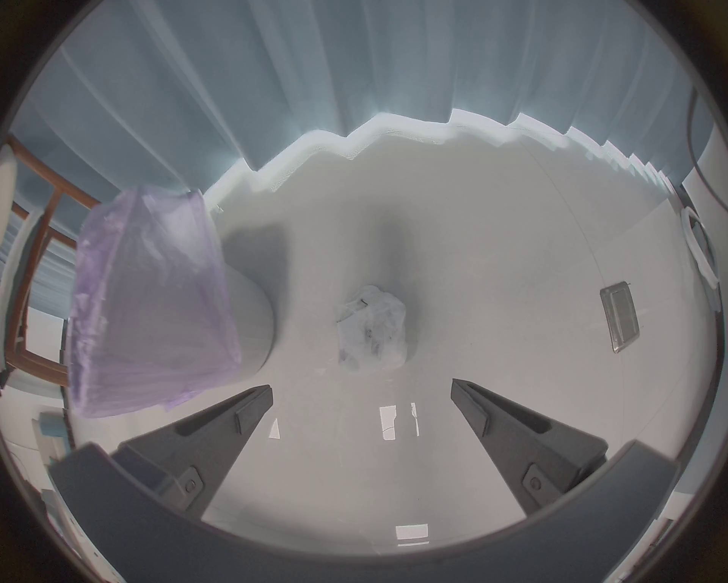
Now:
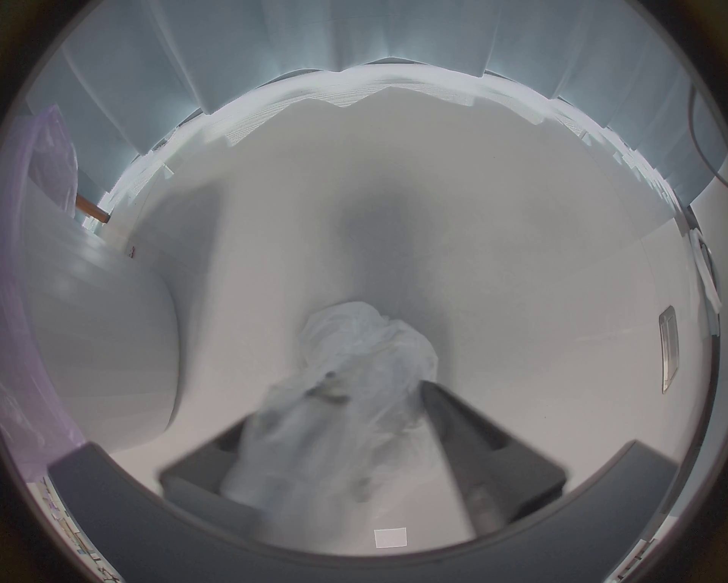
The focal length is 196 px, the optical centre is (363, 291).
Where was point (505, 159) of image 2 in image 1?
[452, 193]
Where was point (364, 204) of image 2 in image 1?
[368, 237]
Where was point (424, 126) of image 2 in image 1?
[401, 178]
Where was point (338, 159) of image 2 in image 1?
[352, 210]
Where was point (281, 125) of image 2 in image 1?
[311, 181]
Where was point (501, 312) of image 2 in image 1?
[438, 284]
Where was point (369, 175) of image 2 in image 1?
[369, 219]
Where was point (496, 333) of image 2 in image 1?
[435, 295]
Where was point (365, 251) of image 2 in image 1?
[370, 261]
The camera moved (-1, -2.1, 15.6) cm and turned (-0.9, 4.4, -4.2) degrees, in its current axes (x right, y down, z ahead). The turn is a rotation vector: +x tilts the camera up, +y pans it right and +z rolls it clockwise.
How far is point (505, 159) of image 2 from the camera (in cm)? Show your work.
Match in image 1: (452, 193)
Lens distortion: too large to triangulate
Estimated depth ~ 16.2 cm
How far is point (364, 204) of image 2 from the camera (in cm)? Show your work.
Match in image 1: (368, 237)
Lens distortion: small
With the camera's turn undone = (368, 237) rotated by (0.9, -4.4, 4.2) degrees = (357, 234)
Disparity in y = 234 - 204 = 30 px
Pixels from centre = 234 - 291 = -57 px
Depth = (focal length * move down - pixels from centre * move ahead) / disparity = (196 * (-2.1) - (-57) * 15.6) / 30 = (-411.6 - (-889.2)) / 30 = 477.6 / 30 = 15.9 cm
